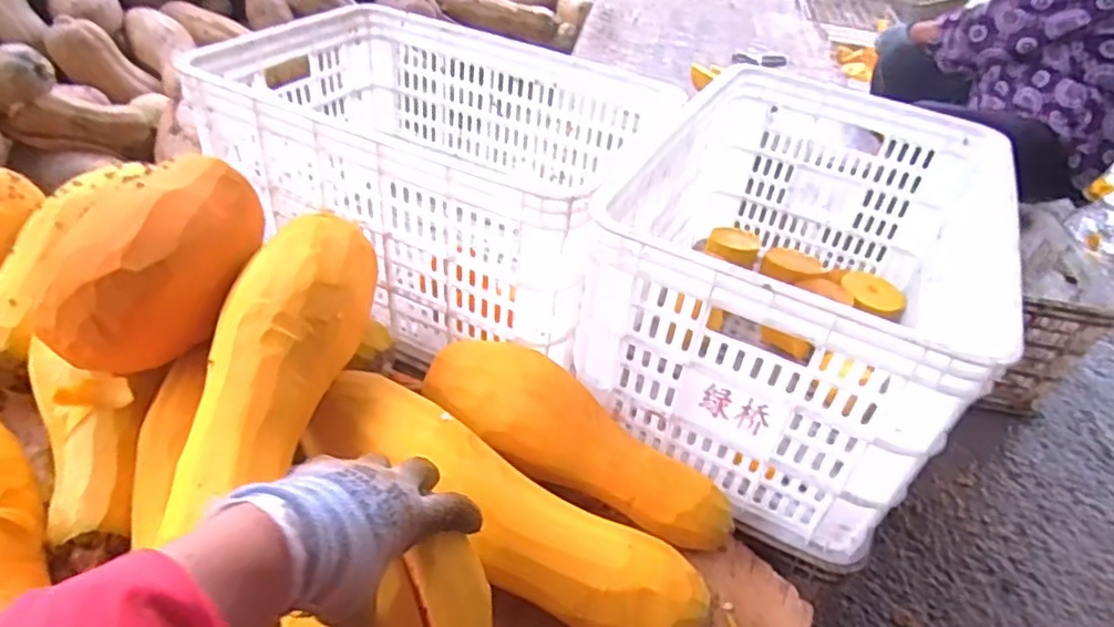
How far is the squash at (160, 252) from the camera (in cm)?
61.9
